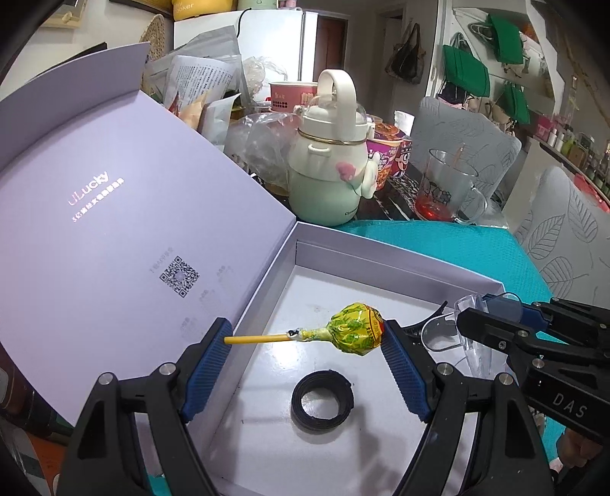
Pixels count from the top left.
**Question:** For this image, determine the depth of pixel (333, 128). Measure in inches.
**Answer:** 8.3 in

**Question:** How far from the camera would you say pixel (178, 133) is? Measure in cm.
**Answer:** 15.7 cm

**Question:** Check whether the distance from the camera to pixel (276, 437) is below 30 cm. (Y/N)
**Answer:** Y

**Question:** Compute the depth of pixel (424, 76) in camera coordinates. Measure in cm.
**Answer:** 122.3 cm

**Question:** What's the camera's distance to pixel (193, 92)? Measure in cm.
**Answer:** 27.7 cm

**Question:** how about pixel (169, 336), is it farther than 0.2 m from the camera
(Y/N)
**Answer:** N

